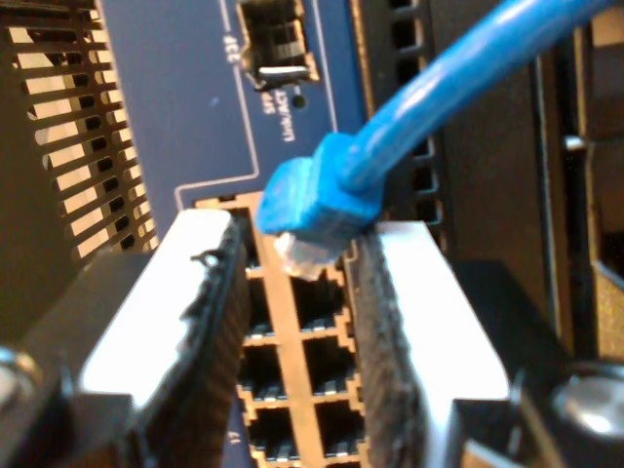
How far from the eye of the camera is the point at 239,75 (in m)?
0.10

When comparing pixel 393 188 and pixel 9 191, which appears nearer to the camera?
pixel 393 188

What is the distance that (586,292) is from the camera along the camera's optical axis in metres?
0.10

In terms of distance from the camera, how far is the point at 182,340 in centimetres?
7.2

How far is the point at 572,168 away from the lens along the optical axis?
98 mm

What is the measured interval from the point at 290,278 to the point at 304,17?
4.8 cm

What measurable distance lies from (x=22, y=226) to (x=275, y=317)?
24.9cm

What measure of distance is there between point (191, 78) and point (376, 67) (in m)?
0.04

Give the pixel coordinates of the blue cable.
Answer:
(467,88)

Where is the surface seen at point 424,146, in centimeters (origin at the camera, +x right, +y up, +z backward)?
(1.7, 1.4, -9.6)

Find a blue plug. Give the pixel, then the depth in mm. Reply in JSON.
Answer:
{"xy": [318, 199], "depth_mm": 90}

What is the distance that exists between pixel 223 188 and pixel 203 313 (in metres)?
0.04

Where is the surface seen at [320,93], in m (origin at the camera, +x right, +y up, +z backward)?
(0.000, 0.025, -0.105)

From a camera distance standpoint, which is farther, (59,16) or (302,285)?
(59,16)

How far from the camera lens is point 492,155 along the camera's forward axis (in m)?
0.09

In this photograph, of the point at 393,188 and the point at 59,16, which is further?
the point at 59,16

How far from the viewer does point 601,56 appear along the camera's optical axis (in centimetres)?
9.1

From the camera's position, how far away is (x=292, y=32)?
10.2cm

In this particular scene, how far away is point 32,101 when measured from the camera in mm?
344
